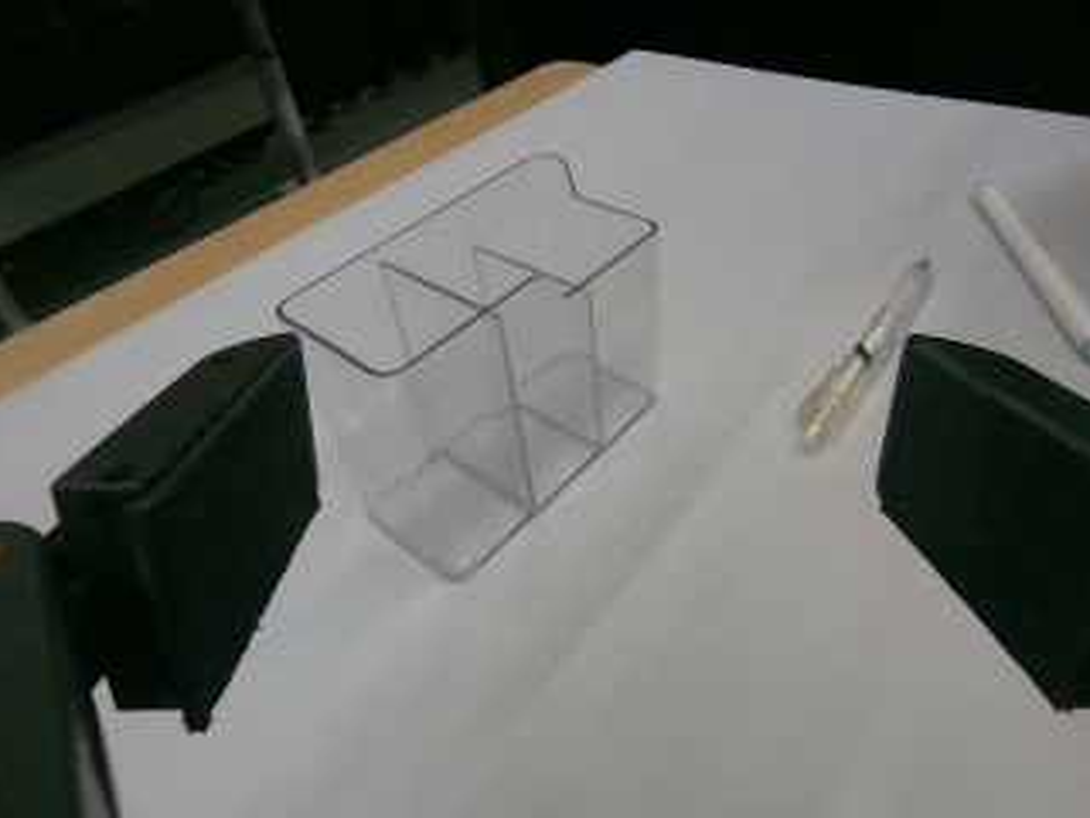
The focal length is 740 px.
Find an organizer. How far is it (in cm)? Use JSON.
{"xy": [481, 390], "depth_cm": 23.4}
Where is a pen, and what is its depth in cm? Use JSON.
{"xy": [860, 359], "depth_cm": 32.6}
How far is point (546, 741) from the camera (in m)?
0.23
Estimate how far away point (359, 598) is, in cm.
27.5
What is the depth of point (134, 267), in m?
1.91
